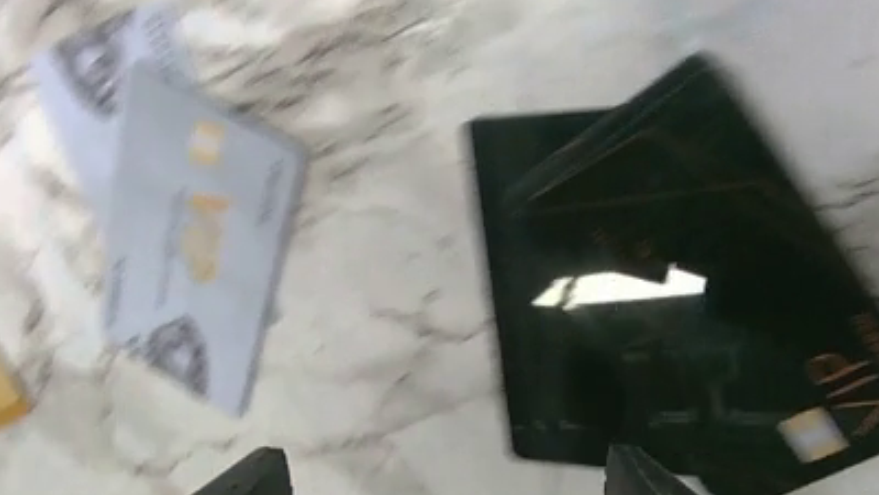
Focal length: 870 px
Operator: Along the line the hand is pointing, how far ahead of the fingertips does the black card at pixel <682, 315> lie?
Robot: To be level with the black card at pixel <682, 315>, the gripper must still advance 44 mm.
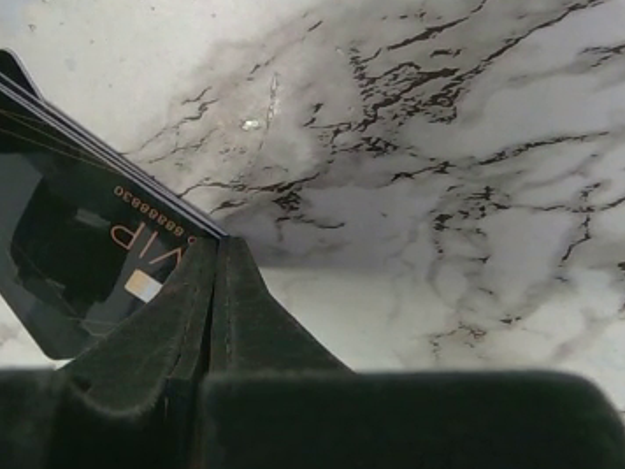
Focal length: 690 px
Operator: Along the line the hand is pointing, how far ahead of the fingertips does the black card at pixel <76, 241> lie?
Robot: To be level with the black card at pixel <76, 241>, the gripper must still advance 12 mm.
